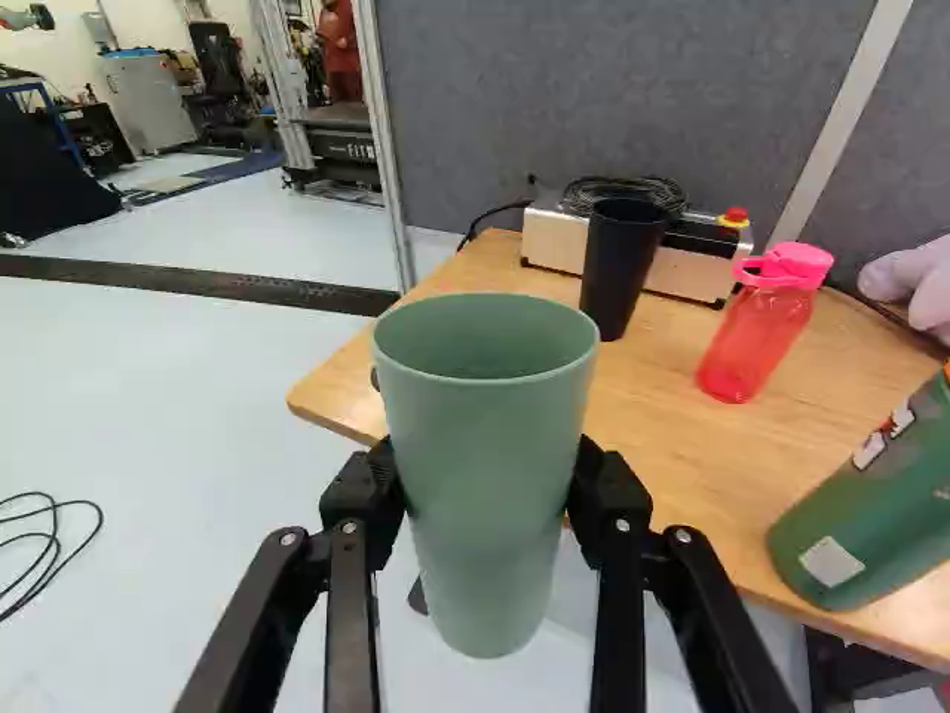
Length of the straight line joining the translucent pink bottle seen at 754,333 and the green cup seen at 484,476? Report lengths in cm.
I'd say 37 cm.
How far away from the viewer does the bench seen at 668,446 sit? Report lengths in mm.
Estimated at 365 mm.
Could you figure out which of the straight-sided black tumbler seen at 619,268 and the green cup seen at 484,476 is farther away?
I'd go with the straight-sided black tumbler.
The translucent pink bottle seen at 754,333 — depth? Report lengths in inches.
That's 14 in.
